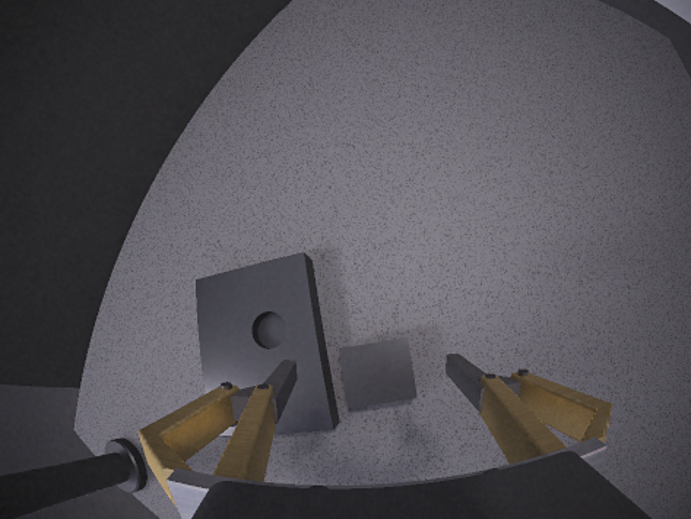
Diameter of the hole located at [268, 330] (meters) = 0.040
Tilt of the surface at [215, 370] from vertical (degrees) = 90
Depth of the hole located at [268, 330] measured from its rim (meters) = 0.015
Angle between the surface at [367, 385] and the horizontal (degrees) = 0
